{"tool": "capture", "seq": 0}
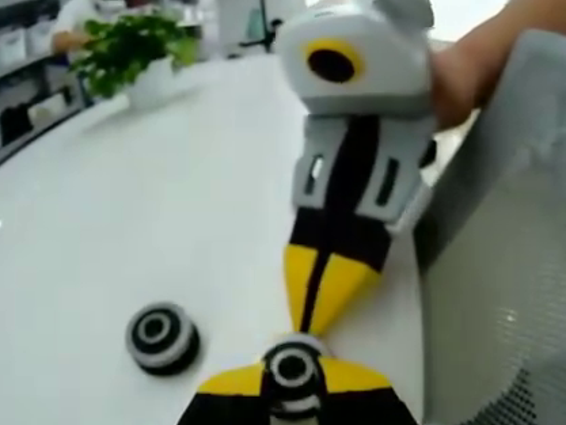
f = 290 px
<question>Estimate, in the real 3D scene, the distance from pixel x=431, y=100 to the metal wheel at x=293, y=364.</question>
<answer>~0.145 meters</answer>
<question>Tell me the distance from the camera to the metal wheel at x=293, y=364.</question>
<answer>~0.120 meters</answer>
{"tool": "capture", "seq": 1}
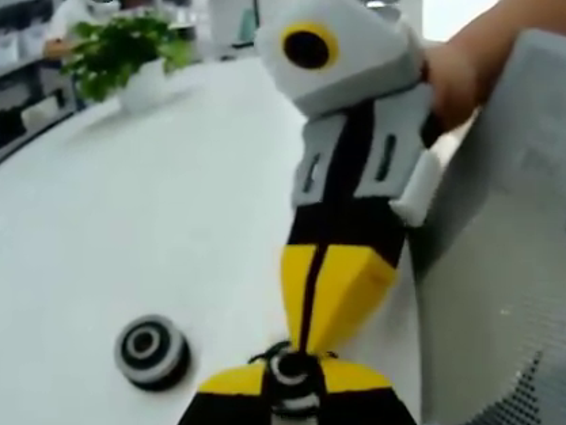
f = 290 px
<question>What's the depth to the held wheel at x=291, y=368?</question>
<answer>~0.120 meters</answer>
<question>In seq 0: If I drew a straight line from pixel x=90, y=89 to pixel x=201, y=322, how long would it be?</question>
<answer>~0.761 meters</answer>
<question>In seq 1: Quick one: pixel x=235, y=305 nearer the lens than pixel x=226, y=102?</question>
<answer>yes</answer>
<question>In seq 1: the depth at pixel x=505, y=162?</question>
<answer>~0.154 meters</answer>
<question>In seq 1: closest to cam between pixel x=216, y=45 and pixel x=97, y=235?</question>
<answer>pixel x=97, y=235</answer>
